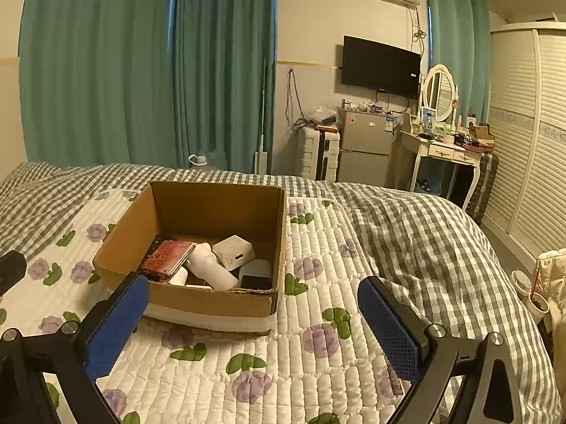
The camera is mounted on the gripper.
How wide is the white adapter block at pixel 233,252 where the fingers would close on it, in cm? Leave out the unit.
5.5
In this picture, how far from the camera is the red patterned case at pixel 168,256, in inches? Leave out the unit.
13.4
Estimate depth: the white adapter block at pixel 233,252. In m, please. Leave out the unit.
0.355
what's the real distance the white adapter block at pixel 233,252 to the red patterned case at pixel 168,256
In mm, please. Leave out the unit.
96
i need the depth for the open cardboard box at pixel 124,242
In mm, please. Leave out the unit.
319
